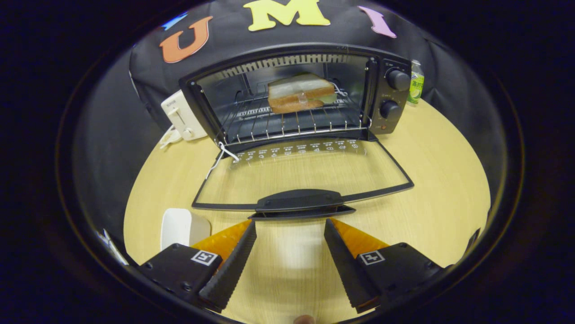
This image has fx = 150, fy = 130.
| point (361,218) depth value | 157 mm |
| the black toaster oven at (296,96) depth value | 203 mm |
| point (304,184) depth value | 203 mm |
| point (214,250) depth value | 77 mm |
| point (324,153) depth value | 238 mm |
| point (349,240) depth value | 93 mm |
